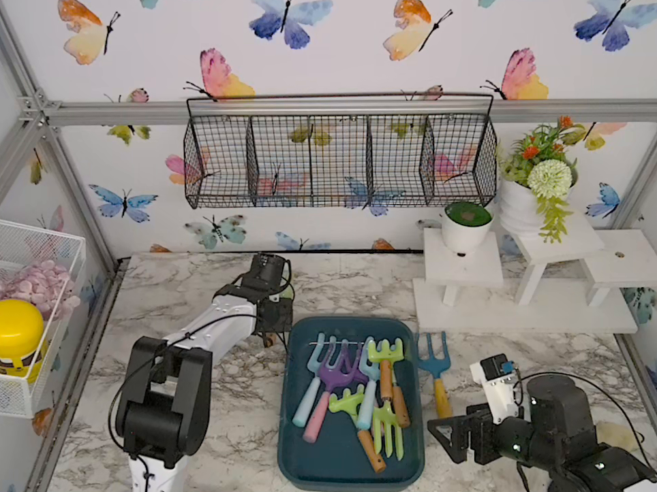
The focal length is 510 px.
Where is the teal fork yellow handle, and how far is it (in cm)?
(441, 398), 98.4 cm
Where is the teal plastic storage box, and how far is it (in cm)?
(365, 435), 92.3 cm
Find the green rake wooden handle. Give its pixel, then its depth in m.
(382, 352), 1.045 m
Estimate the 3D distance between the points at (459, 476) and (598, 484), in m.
0.36
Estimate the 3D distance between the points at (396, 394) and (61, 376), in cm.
70.0
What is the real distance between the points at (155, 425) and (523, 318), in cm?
82.4
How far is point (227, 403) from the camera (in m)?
1.00
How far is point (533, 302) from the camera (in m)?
1.13
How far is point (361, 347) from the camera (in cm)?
105.9
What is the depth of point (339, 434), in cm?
95.0
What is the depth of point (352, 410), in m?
0.97
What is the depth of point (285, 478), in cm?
83.0
